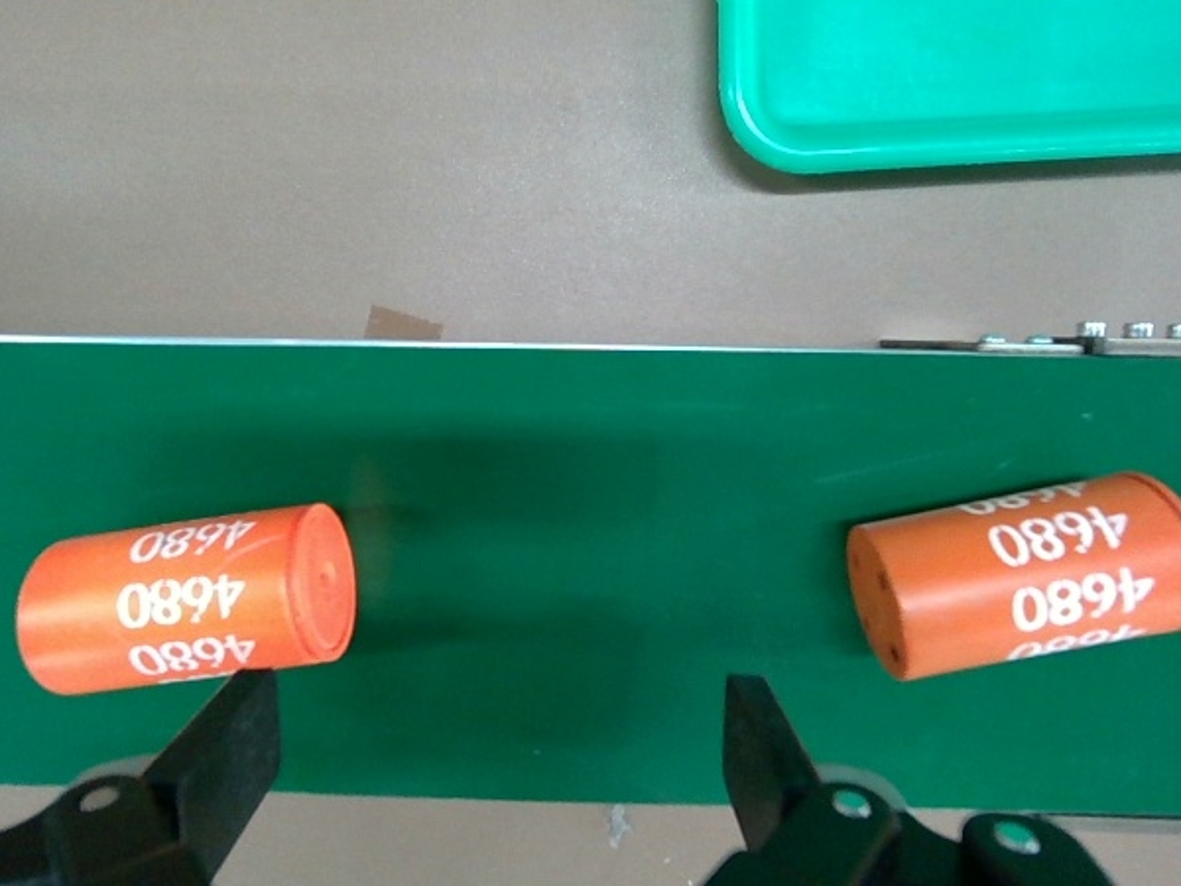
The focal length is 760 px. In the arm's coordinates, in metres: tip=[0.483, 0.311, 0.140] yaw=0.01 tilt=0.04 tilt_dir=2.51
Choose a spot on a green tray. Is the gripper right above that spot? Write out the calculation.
Green tray: at (949, 62)
Spot straight below the gripper: (529, 583)
Error right in the picture ~ 0.157 m
Error up in the picture ~ 0.179 m
Picture right, in the arm's axes = (cos(yaw), sin(yaw)) = (cos(0.01), sin(0.01)) = (1.000, 0.010)
Picture up, in the arm's axes = (-sin(yaw), cos(yaw)) = (-0.010, 1.000)
Move = error right * picture right + error up * picture up = 0.157 * (1.000, 0.010) + 0.179 * (-0.010, 1.000) = (0.155, 0.181) m
Target = tip + move = (0.483, 0.311) + (0.155, 0.181) = (0.638, 0.492) m
Length of the move = sqrt(0.155**2 + 0.181**2) = 0.238 m
Lined up (within 0.02 m)? 0.238 >= 0.02, so no
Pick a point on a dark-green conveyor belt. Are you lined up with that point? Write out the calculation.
Dark-green conveyor belt: at (573, 510)
Spot straight below the gripper: (529, 583)
Error right in the picture ~ 0.014 m
Error up in the picture ~ 0.023 m
Picture right, in the arm's axes = (cos(yaw), sin(yaw)) = (cos(0.01), sin(0.01)) = (1.000, 0.010)
Picture up, in the arm's axes = (-sin(yaw), cos(yaw)) = (-0.010, 1.000)
Move = error right * picture right + error up * picture up = 0.014 * (1.000, 0.010) + 0.023 * (-0.010, 1.000) = (0.014, 0.023) m
Target = tip + move = (0.483, 0.311) + (0.014, 0.023) = (0.497, 0.334) m
Length of the move = sqrt(0.014**2 + 0.023**2) = 0.027 m
Lined up (within 0.02 m)? 0.027 >= 0.02, so no
